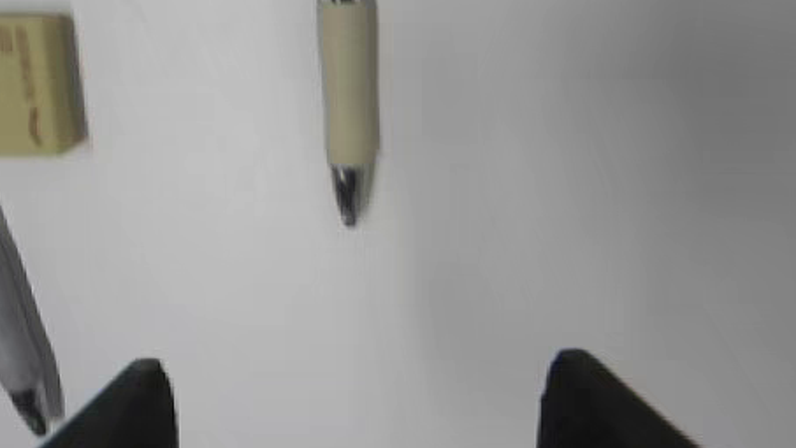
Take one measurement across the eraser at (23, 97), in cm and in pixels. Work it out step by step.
True span ≈ 3.1 cm
Edges: (14, 15), (30, 153)
Span in pixels = √((30 − 14)² + (153 − 15)²) = 139 px
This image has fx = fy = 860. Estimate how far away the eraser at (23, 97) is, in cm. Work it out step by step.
Distance = focal length × true span ÷ span in pixels = 860 × 3.1 ÷ 139 = 19.2 cm
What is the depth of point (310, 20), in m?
0.200
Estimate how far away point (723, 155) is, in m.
0.205
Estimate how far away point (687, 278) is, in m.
0.216
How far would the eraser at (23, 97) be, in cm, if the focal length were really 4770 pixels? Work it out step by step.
Distance = focal length × true span ÷ span in pixels = 4770 × 3.1 ÷ 139 = 106.4 cm
